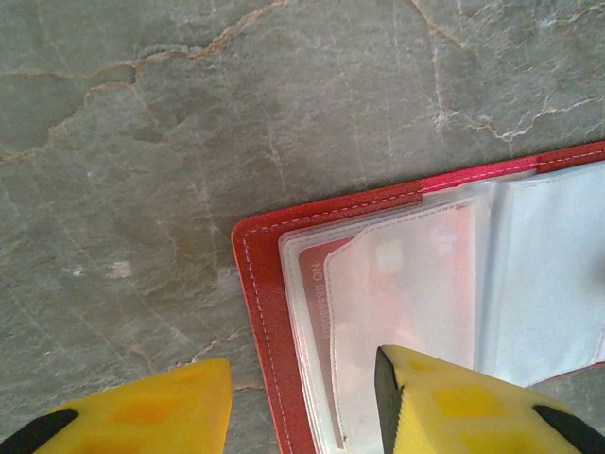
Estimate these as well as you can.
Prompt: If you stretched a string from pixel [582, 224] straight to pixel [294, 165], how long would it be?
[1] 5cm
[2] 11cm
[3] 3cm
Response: 2

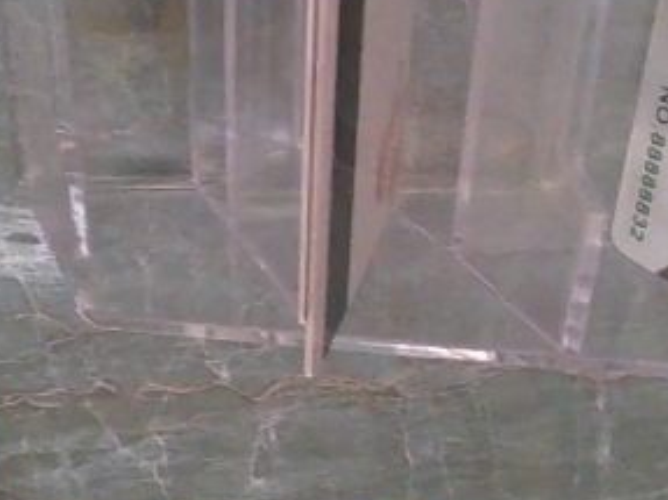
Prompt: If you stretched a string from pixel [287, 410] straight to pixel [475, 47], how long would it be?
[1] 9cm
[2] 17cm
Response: 1

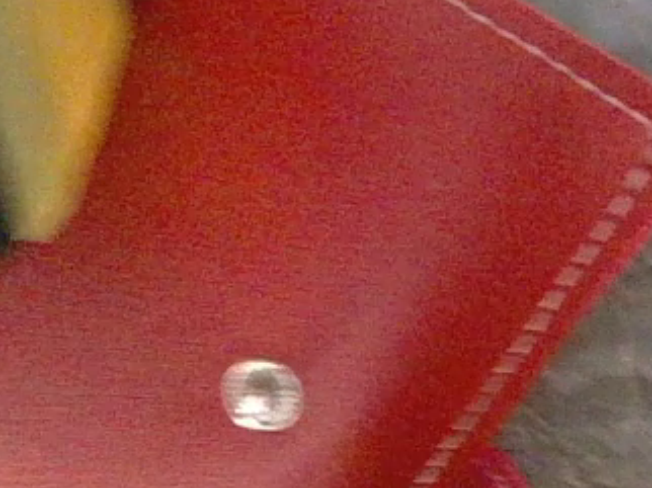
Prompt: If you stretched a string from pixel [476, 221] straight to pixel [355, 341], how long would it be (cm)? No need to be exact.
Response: 2cm.

